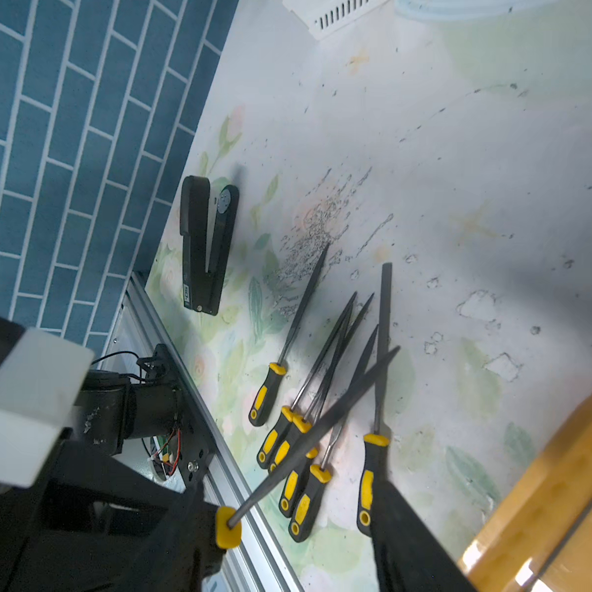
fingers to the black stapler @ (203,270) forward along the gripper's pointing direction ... 31.0 centimetres
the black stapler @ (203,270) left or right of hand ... left
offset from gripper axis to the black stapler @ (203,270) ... left 9.3 centimetres, down 5.3 centimetres
